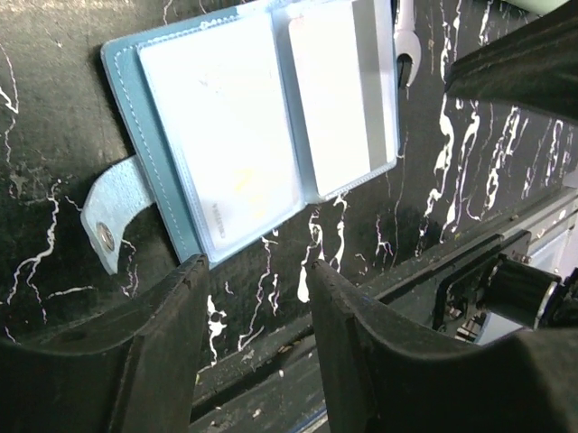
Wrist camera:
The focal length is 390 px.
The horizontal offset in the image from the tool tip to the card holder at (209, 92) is 1.9 cm left.
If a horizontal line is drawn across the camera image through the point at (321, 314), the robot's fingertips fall above it.
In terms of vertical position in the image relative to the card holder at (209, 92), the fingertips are further down.
